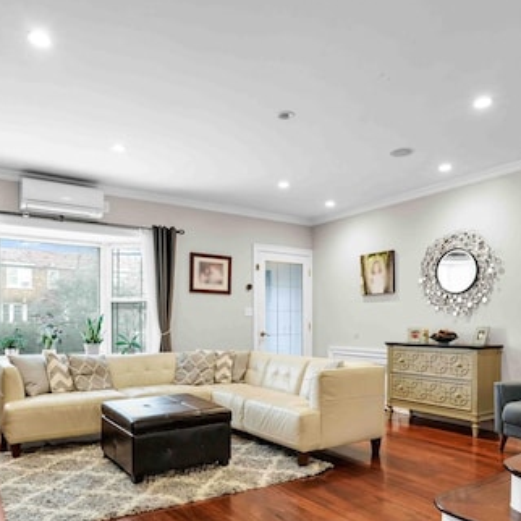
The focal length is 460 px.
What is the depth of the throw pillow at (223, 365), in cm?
504.3
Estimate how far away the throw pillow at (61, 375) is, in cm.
428.5
